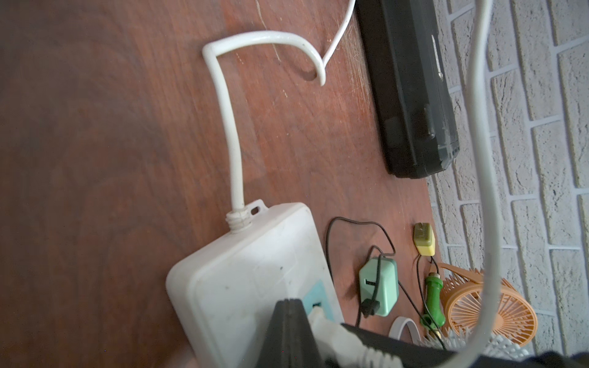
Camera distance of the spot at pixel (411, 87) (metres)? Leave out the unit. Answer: 0.283
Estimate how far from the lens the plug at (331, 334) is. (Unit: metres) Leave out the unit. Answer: 0.097
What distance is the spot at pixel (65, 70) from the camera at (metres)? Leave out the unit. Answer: 0.072
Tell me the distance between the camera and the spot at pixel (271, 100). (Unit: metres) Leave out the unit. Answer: 0.146
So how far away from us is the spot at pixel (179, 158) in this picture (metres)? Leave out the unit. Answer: 0.097
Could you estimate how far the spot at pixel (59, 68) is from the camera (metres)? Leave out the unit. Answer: 0.071
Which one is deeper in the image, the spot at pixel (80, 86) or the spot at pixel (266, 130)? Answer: spot at pixel (266, 130)
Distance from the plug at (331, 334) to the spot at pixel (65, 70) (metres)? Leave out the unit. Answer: 0.145
